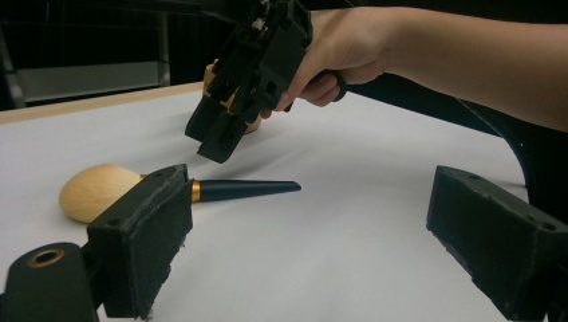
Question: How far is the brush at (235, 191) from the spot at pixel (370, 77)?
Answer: About 16.5 centimetres.

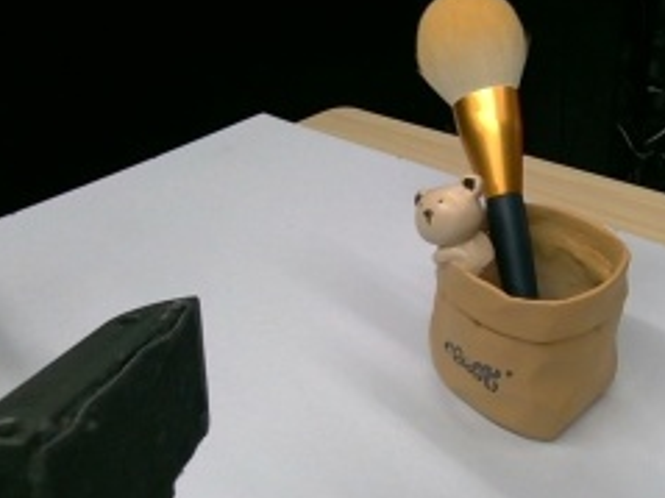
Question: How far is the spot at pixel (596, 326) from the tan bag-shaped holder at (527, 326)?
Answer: About 2.8 centimetres.

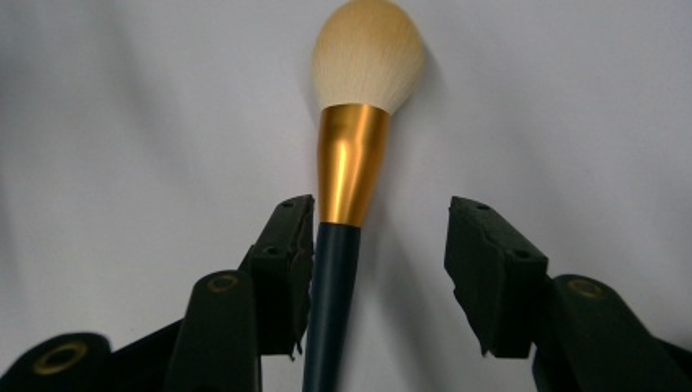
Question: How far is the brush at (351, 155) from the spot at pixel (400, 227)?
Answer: About 3.8 centimetres.

